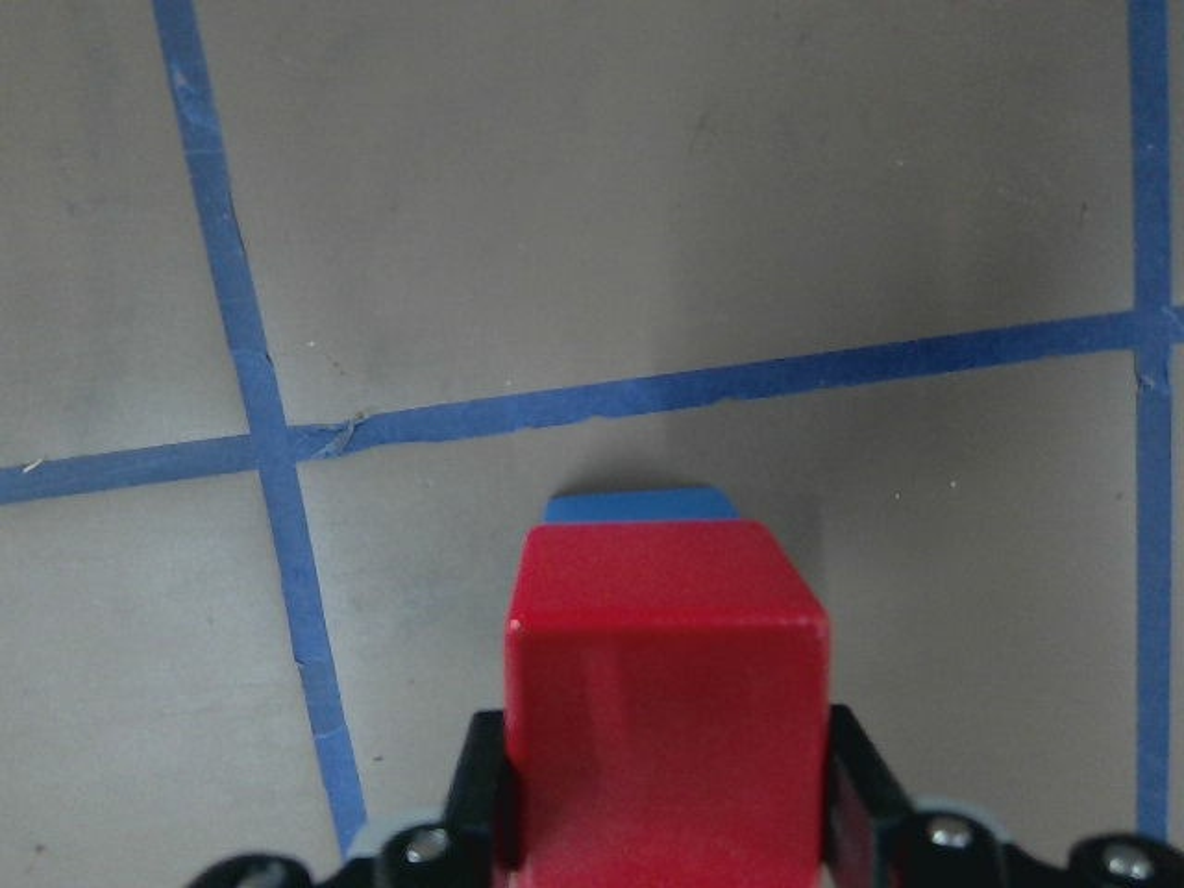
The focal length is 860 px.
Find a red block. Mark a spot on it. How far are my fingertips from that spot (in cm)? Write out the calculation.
Where the fingertips would meet: pixel (660, 759), depth ≈ 16.0 cm
Red block: pixel (668, 646), depth ≈ 13.0 cm
Forward = object depth - fingertip depth = 13.0 - 16.0 = -3.0 cm
Right of the fingertips ≈ -0.1 cm
Down from the fingertips ≈ -2.8 cm
Total distance = sqrt(forward^2 + right^2 + down^2) = sqrt((-3.0)^2 + (-0.1)^2 + (-2.8)^2) = 4.1 cm
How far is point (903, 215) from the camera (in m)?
0.220
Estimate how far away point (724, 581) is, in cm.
14.2
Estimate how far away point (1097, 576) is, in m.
0.240
